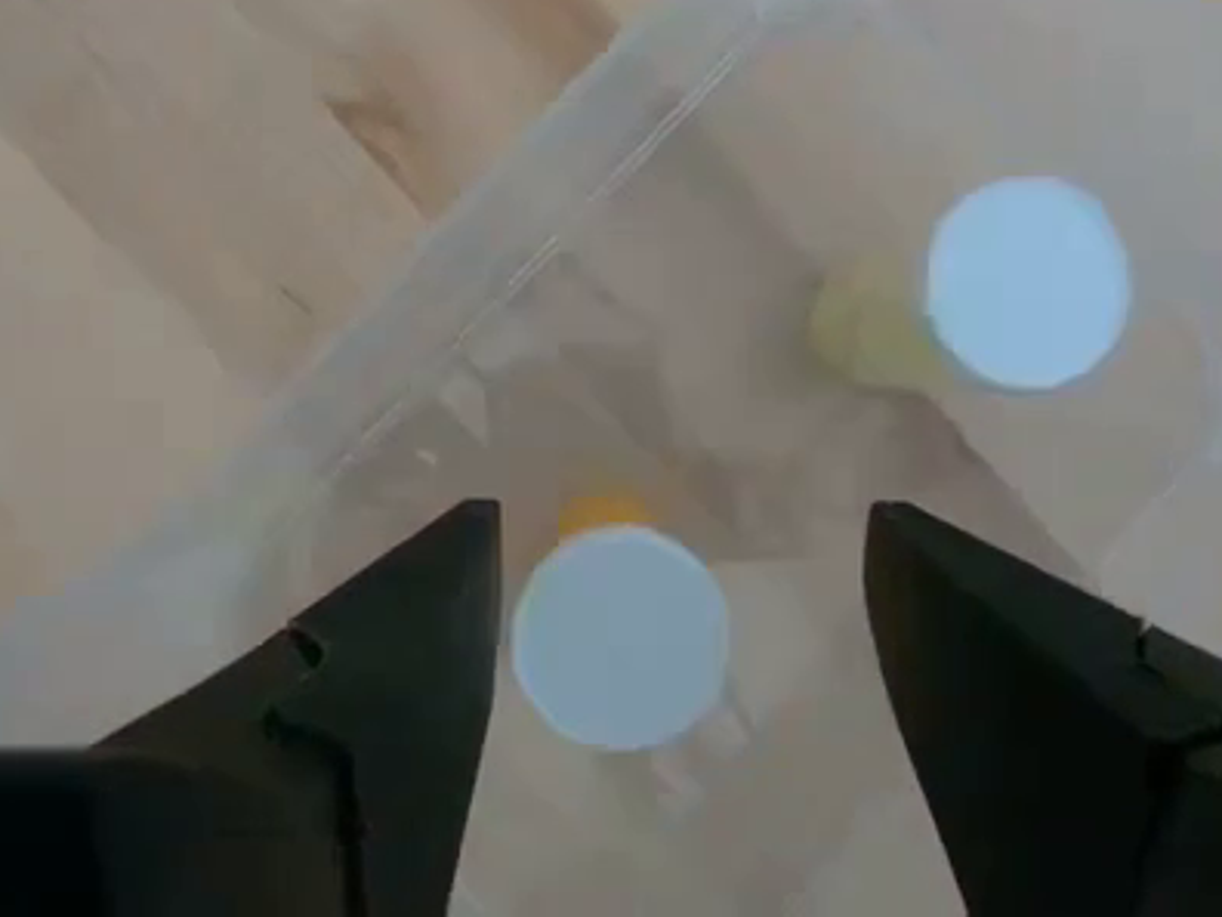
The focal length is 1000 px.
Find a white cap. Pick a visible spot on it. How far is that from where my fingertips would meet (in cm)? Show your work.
Where the fingertips would meet: pixel (697, 536), depth: about 10.9 cm
White cap: pixel (618, 619), depth: about 12.5 cm
Forward = object depth - fingertip depth = 12.5 - 10.9 = 1.6 cm
Right of the fingertips: about -0.8 cm
Down from the fingertips: about 1.3 cm
Total distance = sqrt(forward^2 + right^2 + down^2) = sqrt(1.6^2 + (-0.8)^2 + 1.3^2) = 2.2 cm
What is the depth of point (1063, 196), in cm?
12.5
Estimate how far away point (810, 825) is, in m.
0.190
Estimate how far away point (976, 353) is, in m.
0.124
